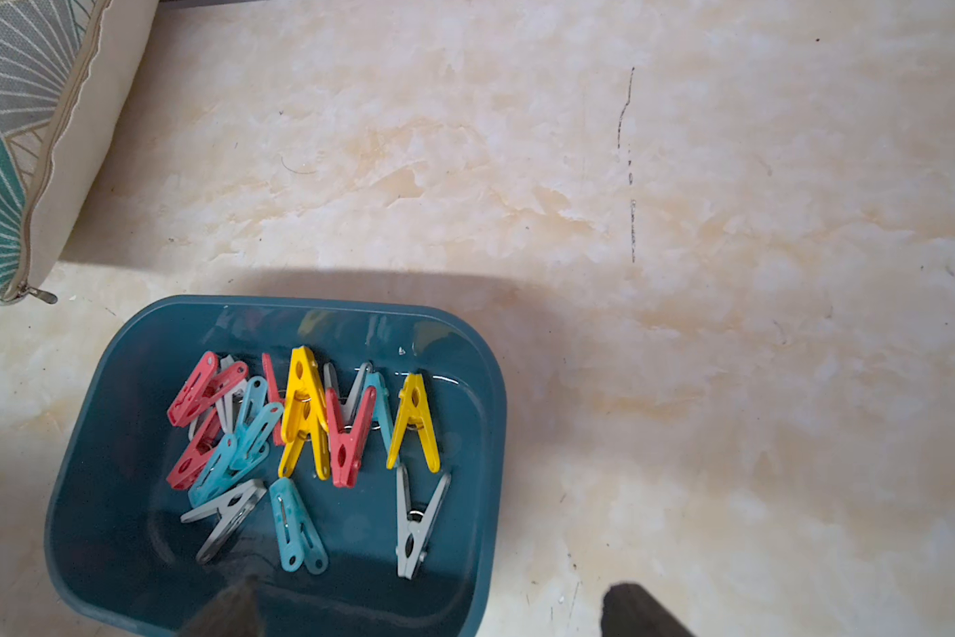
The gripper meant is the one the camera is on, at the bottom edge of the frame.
Tell me how far into the scene the red clothespin at <209, 383> sits, measured from the camera. Answer in centimetres. 30.2 centimeters
Straight-line distance, gripper fingertips to the blue clothespin at <294, 530>? Answer in centimetres. 18.3 centimeters
From the jaws, how far left or right is the yellow clothespin at <412, 414>? Answer in centimetres. 0.7 centimeters to the left
Left or right of the claw is the red clothespin at <209, 383>? Left
